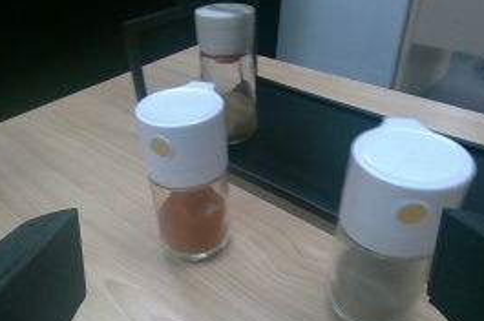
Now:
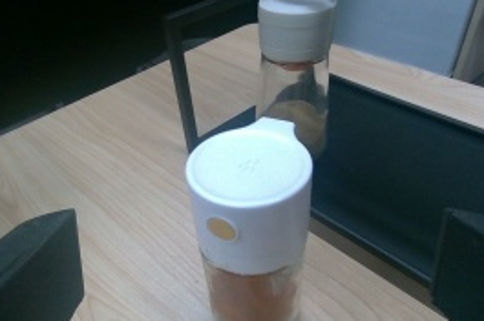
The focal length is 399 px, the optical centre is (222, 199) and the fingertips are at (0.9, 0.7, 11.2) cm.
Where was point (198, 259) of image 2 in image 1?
[151, 210]
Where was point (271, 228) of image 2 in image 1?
[197, 144]
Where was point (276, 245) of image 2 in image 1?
[203, 159]
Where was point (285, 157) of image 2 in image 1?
[206, 101]
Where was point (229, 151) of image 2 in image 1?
[167, 100]
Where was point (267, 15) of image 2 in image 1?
[201, 19]
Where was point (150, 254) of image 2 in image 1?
[112, 210]
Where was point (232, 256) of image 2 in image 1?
[169, 171]
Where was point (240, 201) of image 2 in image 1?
[172, 123]
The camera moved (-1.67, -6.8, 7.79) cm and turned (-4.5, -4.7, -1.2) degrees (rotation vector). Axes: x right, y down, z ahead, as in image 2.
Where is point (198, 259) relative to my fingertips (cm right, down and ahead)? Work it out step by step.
Match in image 1: (151, 210)
Lens distortion: small
With the camera's turn undone = (151, 210) rotated by (4.5, 4.7, 1.2) degrees = (184, 178)
Disparity in y = 178 - 259 = -81 px
Pixels from centre = 178 - 199 = -21 px
Depth = (focal length * move down - pixels from centre * move ahead) / disparity = (399 * (-6.8) - (-21) * 7.79) / (-81) = (-2713.2 - (-163.59)) / (-81) = -2549.61 / (-81) = 31.5 cm
Right of the camera = (x - centre x) * depth / focal length = (198 - 222) * 31.5 / 399 = -1.9 cm
Down from the camera = (y - centre y) * depth / focal length = (259 - 199) * 31.5 / 399 = 4.7 cm
From the fingertips = (right, down, depth) - fingertips = (-1.9, 4.7, 31.5) - (0.9, 0.7, 11.2) = (-2.8, 4.0, 20.3) cm
Between the fingers? no
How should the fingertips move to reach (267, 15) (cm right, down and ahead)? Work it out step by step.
Match in image 1: (201, 19)
Lens distortion: small
With the camera's turn undone = (201, 19) rotated by (4.5, 4.7, 1.2) degrees = (238, -20)
Disparity in y = -20 - 15 = -35 px
Pixels from centre = -20 - 199 = -219 px
Depth = (focal length * move down - pixels from centre * move ahead) / disparity = (399 * (-6.8) - (-219) * 7.79) / (-35) = (-2713.2 - (-1706.01)) / (-35) = -1007.19 / (-35) = 28.8 cm
Right of the camera = (x - centre x) * depth / focal length = (267 - 222) * 28.8 / 399 = 3.2 cm
Down from the camera = (y - centre y) * depth / focal length = (15 - 199) * 28.8 / 399 = -13.3 cm
From the fingertips = (right, down, depth) - fingertips = (3.2, -13.3, 28.8) - (0.9, 0.7, 11.2) = (2.3, -14.0, 17.6) cm
Between the fingers? no
